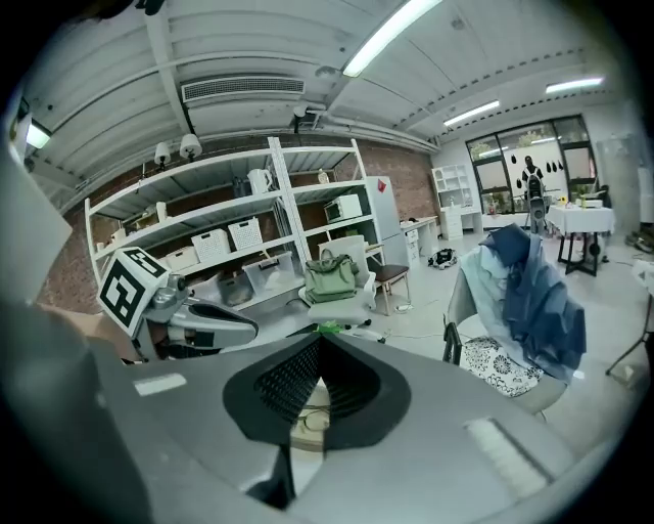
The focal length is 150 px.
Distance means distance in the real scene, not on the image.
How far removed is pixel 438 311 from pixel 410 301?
0.326 metres

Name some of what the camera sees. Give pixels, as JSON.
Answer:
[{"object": "beige case", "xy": [304, 437]}]

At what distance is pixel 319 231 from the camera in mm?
1498

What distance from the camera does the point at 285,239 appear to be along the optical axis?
1331mm

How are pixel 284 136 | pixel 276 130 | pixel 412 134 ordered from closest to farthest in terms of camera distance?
pixel 276 130, pixel 284 136, pixel 412 134

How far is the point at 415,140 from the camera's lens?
8.550 ft

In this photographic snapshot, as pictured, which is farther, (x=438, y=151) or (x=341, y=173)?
(x=438, y=151)

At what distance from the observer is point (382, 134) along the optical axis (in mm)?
2289

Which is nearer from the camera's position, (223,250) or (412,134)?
(223,250)

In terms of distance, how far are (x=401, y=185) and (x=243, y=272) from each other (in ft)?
10.854

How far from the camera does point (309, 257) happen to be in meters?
1.437

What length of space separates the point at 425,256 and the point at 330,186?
2275 mm

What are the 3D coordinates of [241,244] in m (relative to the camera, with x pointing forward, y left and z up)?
(1.182, 0.692, 0.123)

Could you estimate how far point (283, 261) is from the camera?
126.9cm

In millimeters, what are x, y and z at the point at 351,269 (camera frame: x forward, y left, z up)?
(1268, -210, -88)

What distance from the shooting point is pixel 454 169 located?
2844 mm

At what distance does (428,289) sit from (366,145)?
2.688 m

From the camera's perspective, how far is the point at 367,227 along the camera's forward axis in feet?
6.204
